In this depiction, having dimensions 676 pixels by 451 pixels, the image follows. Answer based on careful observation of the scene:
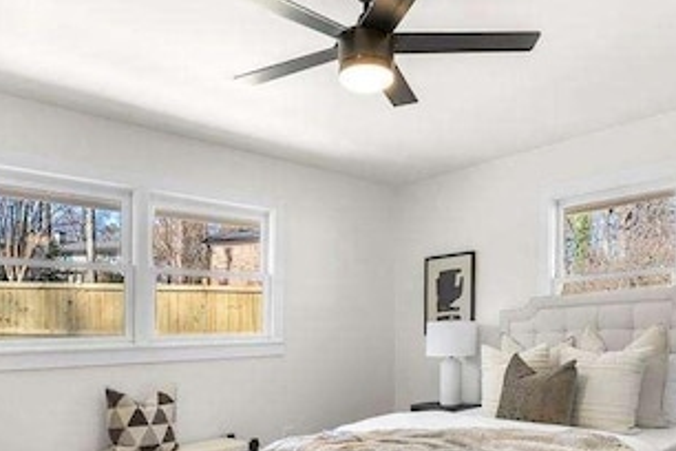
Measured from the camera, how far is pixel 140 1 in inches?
112

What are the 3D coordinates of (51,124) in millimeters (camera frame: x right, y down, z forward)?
(-1646, -546, 4022)

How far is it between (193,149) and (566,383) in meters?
2.97

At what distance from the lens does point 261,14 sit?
2900mm

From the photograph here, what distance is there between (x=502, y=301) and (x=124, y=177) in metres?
2.81

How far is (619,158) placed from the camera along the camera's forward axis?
4143 millimetres

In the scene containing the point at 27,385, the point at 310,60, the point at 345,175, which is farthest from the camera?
the point at 345,175

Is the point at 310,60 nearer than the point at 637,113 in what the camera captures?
Yes

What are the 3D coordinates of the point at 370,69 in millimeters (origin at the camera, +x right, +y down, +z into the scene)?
(134, -549, 2384)

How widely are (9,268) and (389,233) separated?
3075 millimetres

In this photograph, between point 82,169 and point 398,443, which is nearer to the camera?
point 398,443

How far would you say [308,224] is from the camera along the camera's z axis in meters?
5.20

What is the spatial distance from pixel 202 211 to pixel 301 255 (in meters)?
0.86

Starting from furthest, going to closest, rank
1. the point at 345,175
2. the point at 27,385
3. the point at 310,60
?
the point at 345,175, the point at 27,385, the point at 310,60

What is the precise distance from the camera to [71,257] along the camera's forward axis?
407cm

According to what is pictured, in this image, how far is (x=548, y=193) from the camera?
453cm

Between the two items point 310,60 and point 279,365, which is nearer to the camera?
point 310,60

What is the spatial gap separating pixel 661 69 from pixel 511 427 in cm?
207

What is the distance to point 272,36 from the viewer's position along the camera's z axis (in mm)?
3099

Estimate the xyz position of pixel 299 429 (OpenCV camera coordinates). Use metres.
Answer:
(-0.29, 1.64, 4.81)

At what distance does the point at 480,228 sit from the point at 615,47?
2.14 m

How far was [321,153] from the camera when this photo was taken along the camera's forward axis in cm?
491

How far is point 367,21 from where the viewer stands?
2.34 metres
